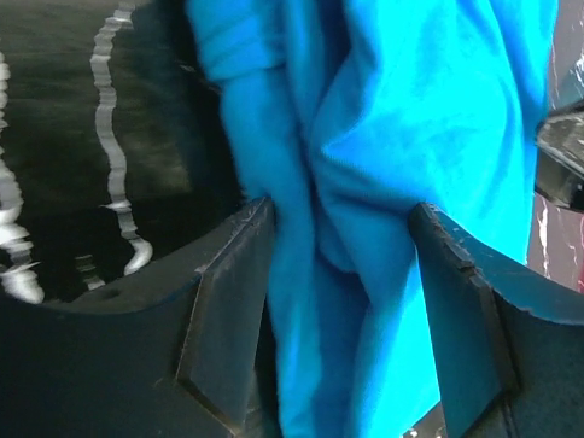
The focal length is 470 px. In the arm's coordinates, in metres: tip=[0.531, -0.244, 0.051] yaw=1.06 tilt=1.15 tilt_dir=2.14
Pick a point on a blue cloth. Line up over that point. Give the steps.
Blue cloth: pixel (374, 34)
Going straight down, the gripper lands at: (344, 213)
Offset right in the picture ≈ -0.015 m (measured in the arm's xy plane; from this camera angle, the point appears right of the landing spot)
Offset up in the picture ≈ 0.049 m
Picture right, in the arm's axes = (cos(yaw), sin(yaw)) = (cos(1.06), sin(1.06)) = (0.489, 0.872)
Picture up, in the arm's axes = (-sin(yaw), cos(yaw)) = (-0.872, 0.489)
Move = offset right × picture right + offset up × picture up = -0.015 × (0.489, 0.872) + 0.049 × (-0.872, 0.489) = (-0.050, 0.011) m
New position = tip + move = (0.531, -0.244) + (-0.050, 0.011) = (0.481, -0.233) m
Distance to move = √((-0.050)² + 0.011²) = 0.051 m
Lined up before the move (within 0.02 m)? 0.051 ≥ 0.02, so no
